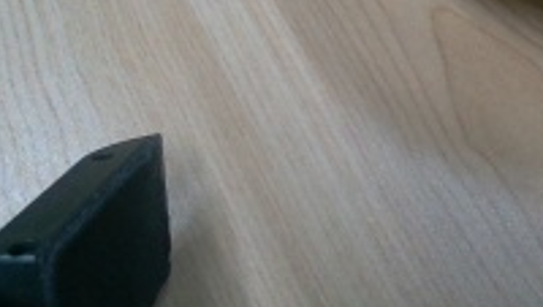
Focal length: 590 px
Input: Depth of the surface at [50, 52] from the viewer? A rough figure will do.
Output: 13 centimetres
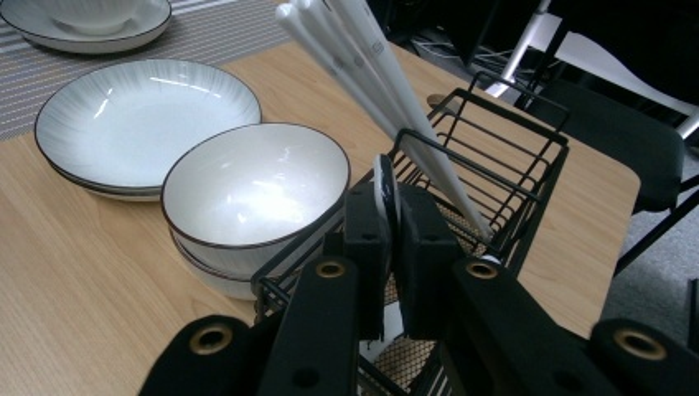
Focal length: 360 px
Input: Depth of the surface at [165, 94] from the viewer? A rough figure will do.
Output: 37 centimetres
